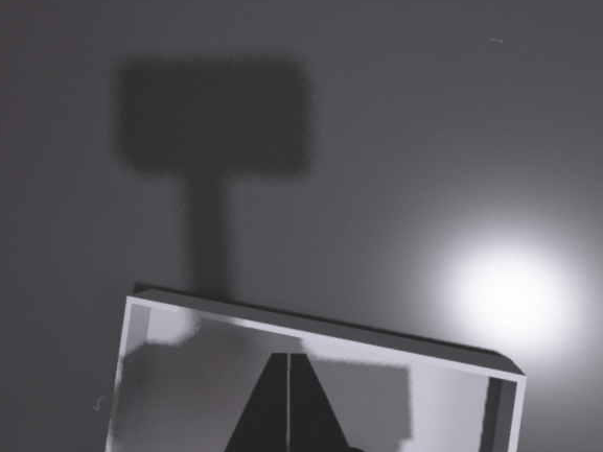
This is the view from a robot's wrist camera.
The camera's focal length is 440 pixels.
Prompt: How far off is the spot at pixel 103,123 from whoever took this picture (centimeters)?
Response: Around 18.0 cm.

Prompt: How far is the tray located at 369,395 from where the picture was taken (centimeters)?
Response: Around 15.7 cm.

Prompt: What's the distance to the spot at pixel 29,129 from the camera position (centimeters)?
Response: Around 18.7 cm.

